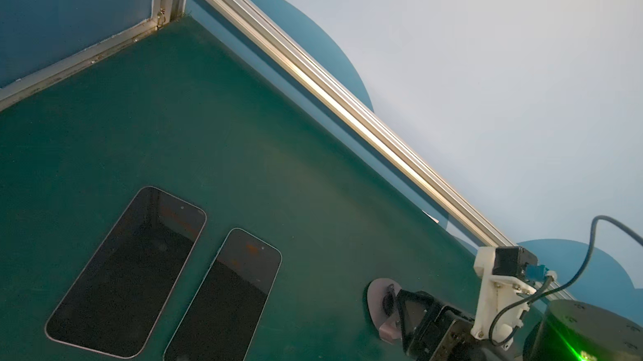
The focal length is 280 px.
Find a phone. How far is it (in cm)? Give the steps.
Position in the image: (213, 335)
Edge pixels: (195, 293), (257, 323)
Span in pixels = sqrt((257 - 195)^2 + (323 - 293)^2) = 69 px
Physical span ≈ 7.1 cm
Depth = focal length * physical span / span in pixels = 280 * 7.1 / 69 = 28.8 cm
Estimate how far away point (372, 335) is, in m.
0.385
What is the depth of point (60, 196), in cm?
25.4
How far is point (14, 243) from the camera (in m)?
0.225
